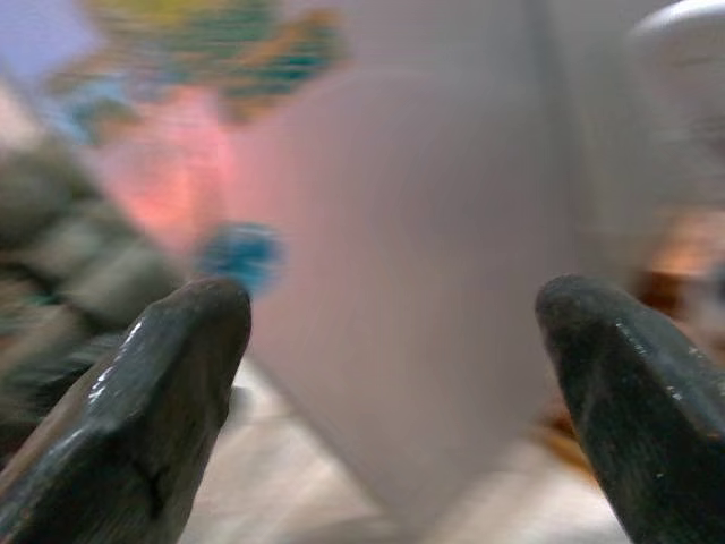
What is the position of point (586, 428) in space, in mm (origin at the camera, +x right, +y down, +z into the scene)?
(39, 28, 80)

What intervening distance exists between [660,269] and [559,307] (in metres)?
0.923

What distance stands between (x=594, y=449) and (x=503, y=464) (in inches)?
30.59

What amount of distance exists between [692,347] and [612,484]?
25 millimetres

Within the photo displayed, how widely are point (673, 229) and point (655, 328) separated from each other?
0.958 metres

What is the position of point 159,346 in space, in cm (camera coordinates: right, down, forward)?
(-3.0, 1.2, 6.7)

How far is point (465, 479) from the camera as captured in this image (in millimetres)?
774

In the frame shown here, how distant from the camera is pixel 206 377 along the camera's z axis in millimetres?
74

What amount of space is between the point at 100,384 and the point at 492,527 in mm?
918

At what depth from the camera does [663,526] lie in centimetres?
6.3

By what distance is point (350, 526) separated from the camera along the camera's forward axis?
0.874 meters

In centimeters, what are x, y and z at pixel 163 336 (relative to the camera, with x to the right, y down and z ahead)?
(-3.0, 1.0, 6.9)

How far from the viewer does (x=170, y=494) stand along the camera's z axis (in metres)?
0.066

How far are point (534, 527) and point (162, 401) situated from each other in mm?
902

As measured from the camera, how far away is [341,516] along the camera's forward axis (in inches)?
35.43

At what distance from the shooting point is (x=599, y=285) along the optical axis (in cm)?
8.5

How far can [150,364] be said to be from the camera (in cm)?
6.4

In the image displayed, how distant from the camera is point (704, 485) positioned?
5.9 centimetres
